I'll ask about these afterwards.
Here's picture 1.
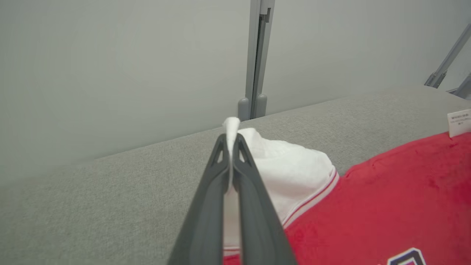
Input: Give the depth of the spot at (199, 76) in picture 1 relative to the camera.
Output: ~50.6 cm.
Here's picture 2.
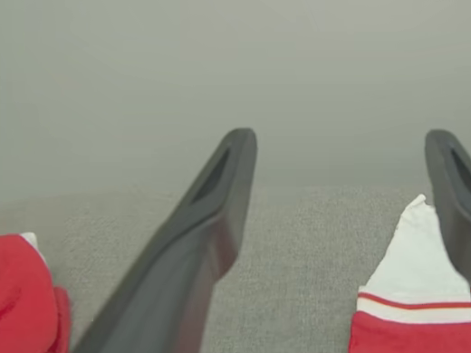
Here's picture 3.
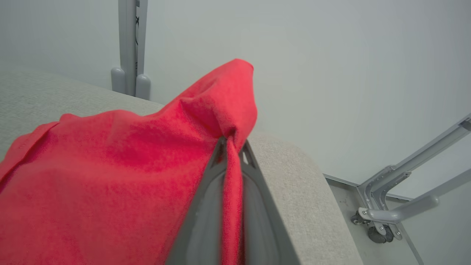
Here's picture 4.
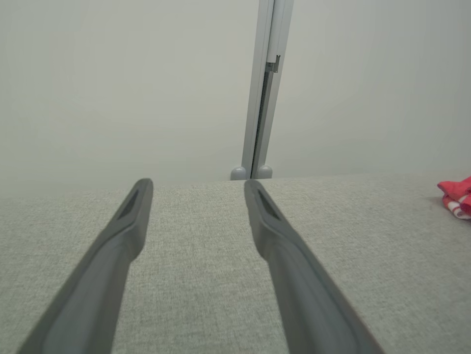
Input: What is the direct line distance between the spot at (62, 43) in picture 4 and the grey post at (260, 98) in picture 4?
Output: ~41.1 cm.
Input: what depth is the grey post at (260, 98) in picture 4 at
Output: ~55.1 cm.
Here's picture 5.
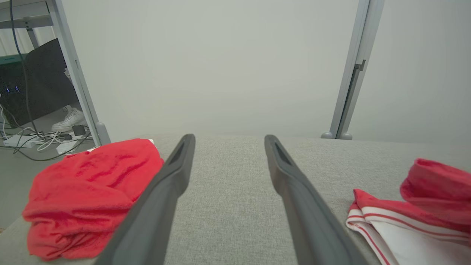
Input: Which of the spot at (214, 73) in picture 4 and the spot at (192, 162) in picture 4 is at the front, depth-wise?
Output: The spot at (214, 73) in picture 4.
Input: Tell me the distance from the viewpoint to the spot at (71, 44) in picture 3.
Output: ~44.9 cm.
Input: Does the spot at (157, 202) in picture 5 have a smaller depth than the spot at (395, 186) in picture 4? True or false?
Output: True.
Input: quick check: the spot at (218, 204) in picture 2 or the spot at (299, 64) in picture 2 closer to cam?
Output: The spot at (218, 204) in picture 2.
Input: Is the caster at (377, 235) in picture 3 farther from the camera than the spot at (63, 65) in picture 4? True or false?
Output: True.
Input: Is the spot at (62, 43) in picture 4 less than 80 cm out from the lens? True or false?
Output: True.
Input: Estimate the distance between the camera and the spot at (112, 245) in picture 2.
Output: ~38.4 cm.
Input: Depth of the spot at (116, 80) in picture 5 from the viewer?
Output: ~69.7 cm.
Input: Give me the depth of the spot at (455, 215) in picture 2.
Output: ~7.7 cm.
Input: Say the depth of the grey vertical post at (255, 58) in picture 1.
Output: ~54.5 cm.
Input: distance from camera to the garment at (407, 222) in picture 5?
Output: ~19.2 cm.
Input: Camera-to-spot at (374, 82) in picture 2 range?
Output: ~60.8 cm.
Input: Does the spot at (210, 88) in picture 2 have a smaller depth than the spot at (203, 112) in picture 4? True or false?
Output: False.
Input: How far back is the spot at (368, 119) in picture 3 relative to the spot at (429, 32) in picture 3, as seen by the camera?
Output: ~17.5 cm.
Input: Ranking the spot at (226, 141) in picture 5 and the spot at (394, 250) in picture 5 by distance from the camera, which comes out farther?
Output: The spot at (226, 141) in picture 5.
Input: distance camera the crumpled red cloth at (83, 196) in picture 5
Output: ~20.7 cm.
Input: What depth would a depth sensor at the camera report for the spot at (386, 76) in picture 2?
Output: ~59.8 cm.
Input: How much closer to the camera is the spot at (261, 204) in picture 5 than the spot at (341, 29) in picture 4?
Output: 28.0 cm.
